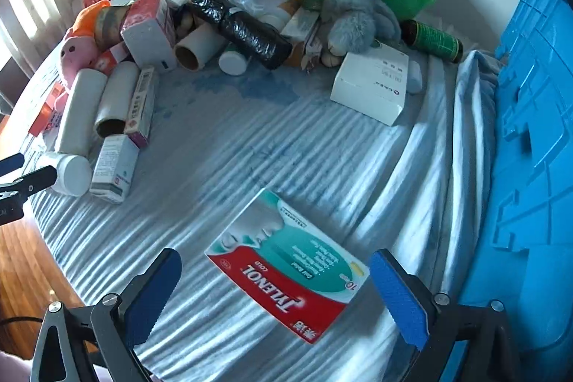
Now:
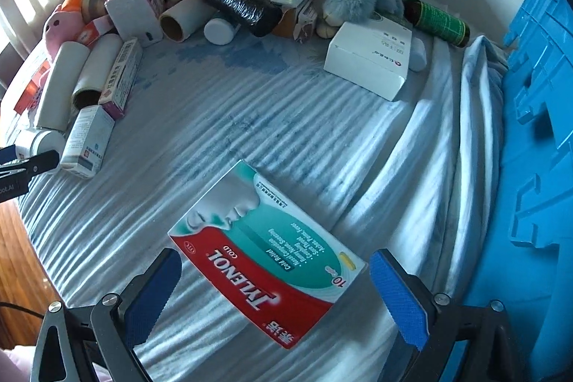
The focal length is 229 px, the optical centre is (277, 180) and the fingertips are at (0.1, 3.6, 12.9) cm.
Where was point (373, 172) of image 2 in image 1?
[376, 193]
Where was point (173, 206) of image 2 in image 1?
[204, 228]
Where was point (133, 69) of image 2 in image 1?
[153, 98]
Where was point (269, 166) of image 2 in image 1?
[288, 191]
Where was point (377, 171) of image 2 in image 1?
[379, 191]
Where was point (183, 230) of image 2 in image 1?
[218, 249]
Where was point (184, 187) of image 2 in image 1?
[213, 212]
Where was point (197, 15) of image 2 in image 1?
[211, 45]
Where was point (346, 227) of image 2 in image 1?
[354, 241]
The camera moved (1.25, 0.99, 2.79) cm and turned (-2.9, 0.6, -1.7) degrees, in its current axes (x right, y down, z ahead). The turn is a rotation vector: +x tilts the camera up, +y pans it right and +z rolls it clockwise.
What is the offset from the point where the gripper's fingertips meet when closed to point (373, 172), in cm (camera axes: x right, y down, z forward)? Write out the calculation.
In image 1: (376, 193)
Lens distortion: too large to triangulate
Depth by eye ≈ 15.8 cm
Right of the camera ≈ 7.0 cm
Down from the camera ≈ -0.6 cm
Offset = (right, down, depth) − fingertips = (7.0, -0.6, 15.8) − (0.1, 3.6, 12.9) = (6.9, -4.2, 2.9) cm
If I closed now, would that point be between the fingertips? no
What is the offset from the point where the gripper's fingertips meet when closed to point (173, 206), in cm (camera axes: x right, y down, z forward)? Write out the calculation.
In image 1: (204, 228)
Lens distortion: too large to triangulate
Depth by eye ≈ 15.1 cm
Right of the camera ≈ -7.5 cm
Down from the camera ≈ 1.8 cm
Offset = (right, down, depth) − fingertips = (-7.5, 1.8, 15.1) − (0.1, 3.6, 12.9) = (-7.6, -1.8, 2.2) cm
If I closed now, would that point be between the fingertips? no
